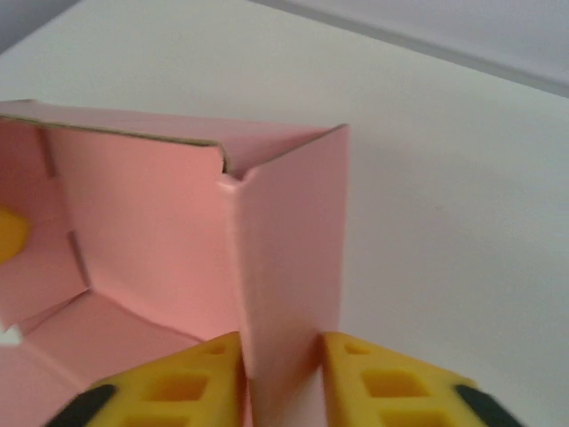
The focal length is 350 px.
Need depth of the spot at (101, 50) from the camera.
Answer: About 17.8 in.
From the camera's viewpoint, is the spot at (508, 214) closer in than the spot at (412, 374)? Answer yes or no.
Answer: no
Between the spot at (547, 398) and the spot at (446, 90), which is at greater depth?
Answer: The spot at (446, 90), it's more distant.
Can you tell how far the spot at (492, 243) is from the camera?
Answer: Roughly 10.2 in.
Find the distance between the spot at (547, 398) and the spot at (101, 50).
Answer: Estimated: 22.5 in.
I need to know: is the spot at (391, 125) over 6 in from the camera? Answer yes or no.
Answer: yes
What's the spatial distance between the spot at (492, 243) and the spot at (412, 374)?
Answer: Somewhere around 9.1 in.
Measure the straight-line distance from the spot at (446, 90) to the spot at (508, 214).
Answer: That's roughly 5.6 in.
